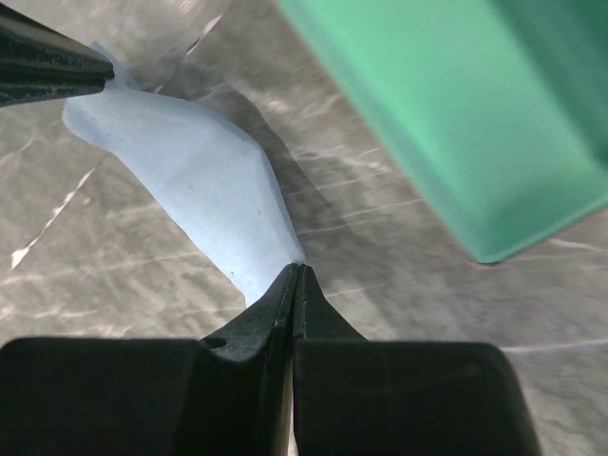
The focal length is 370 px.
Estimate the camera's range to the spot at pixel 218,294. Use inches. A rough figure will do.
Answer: approx. 8 inches
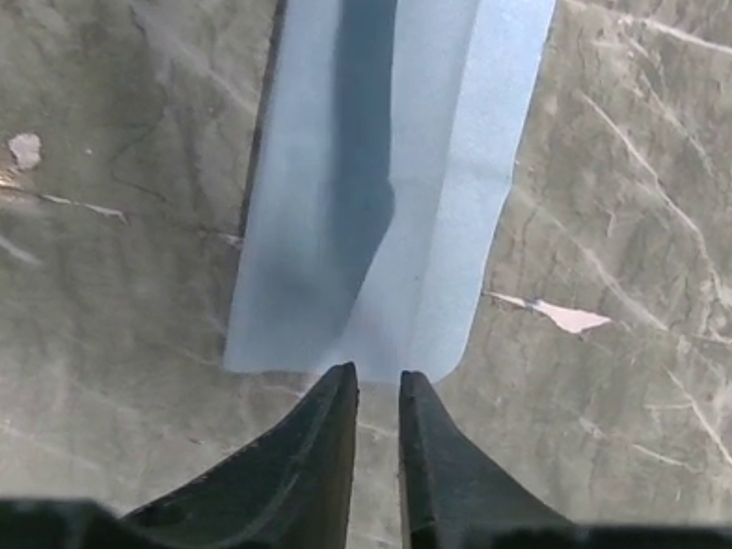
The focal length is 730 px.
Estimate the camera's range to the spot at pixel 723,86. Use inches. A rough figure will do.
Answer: approx. 8 inches
